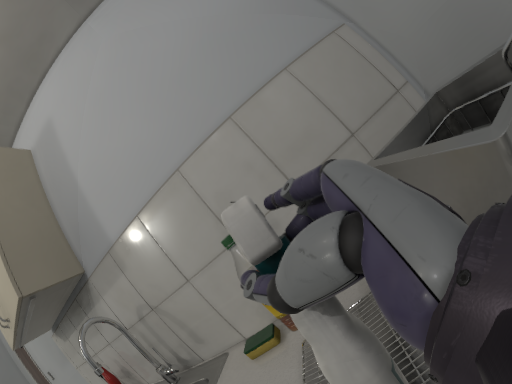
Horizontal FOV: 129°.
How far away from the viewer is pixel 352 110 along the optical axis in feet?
1.729

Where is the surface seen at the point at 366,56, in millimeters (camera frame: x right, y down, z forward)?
(313, -384, 512)

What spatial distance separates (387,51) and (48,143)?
1369mm

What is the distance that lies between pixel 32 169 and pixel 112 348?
909mm

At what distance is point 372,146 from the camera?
52.3 cm

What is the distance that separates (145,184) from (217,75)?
38.4cm

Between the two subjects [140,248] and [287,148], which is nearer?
[287,148]

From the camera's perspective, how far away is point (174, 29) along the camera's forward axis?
0.601 metres

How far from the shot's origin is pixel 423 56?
398mm

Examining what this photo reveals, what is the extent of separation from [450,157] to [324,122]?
16.75 inches

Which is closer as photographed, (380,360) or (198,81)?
(380,360)

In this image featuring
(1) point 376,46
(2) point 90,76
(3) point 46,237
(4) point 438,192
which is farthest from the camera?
(2) point 90,76

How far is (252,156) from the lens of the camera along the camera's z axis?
0.571 m

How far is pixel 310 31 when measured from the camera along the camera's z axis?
53.8 centimetres

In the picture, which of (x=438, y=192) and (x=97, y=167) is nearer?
(x=438, y=192)

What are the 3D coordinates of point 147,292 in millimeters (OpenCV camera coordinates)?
(-356, 330, 638)

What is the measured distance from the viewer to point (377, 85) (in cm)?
51.2

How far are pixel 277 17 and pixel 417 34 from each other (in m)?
0.408

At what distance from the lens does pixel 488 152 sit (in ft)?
0.309

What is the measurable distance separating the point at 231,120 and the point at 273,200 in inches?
16.86

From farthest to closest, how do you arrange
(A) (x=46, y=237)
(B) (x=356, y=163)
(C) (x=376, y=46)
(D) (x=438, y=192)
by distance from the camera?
1. (A) (x=46, y=237)
2. (C) (x=376, y=46)
3. (D) (x=438, y=192)
4. (B) (x=356, y=163)

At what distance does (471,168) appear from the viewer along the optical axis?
0.121 metres

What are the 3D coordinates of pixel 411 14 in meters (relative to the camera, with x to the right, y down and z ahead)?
(0.361, -0.412, 0.322)
